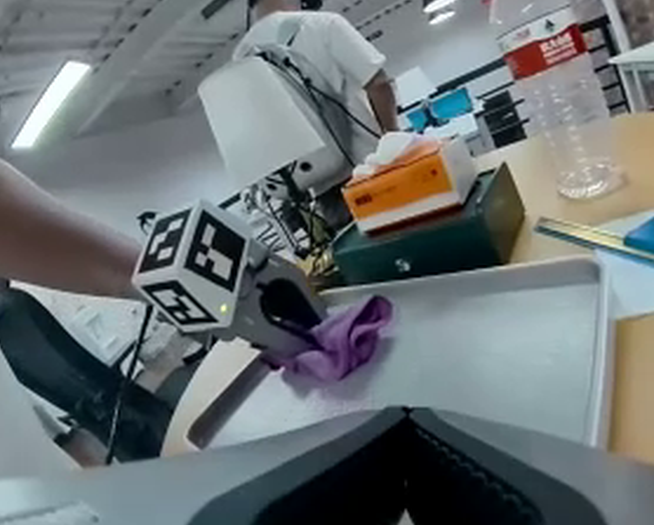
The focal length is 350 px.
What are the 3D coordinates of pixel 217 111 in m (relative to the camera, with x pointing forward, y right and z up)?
(0.498, -0.165, 0.214)

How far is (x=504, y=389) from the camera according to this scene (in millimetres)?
210

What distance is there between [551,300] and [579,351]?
0.066 metres

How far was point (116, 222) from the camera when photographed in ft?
12.310

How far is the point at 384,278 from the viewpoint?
1.481 ft

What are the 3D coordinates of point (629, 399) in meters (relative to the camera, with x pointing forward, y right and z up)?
(0.154, 0.172, -0.086)

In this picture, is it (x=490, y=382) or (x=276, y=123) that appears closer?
(x=490, y=382)

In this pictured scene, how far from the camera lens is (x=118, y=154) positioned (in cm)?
389.3

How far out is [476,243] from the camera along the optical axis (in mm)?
346

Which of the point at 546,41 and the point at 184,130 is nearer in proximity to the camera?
the point at 546,41

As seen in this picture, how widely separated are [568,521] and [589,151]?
432 millimetres

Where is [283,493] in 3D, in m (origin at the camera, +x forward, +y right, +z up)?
(0.069, -0.011, -0.048)

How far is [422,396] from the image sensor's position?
254mm

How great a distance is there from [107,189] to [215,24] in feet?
6.867

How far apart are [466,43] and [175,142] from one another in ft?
13.099

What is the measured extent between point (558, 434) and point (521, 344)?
0.085m

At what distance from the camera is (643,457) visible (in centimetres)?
12.5

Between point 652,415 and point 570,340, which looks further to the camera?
point 570,340

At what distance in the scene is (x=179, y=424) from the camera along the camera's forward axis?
0.461m

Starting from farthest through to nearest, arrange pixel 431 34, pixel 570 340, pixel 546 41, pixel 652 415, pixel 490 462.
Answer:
pixel 431 34 → pixel 546 41 → pixel 570 340 → pixel 652 415 → pixel 490 462

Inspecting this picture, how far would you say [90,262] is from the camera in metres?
0.319

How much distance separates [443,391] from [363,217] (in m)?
0.267

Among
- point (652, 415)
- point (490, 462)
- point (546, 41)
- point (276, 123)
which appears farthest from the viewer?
point (276, 123)
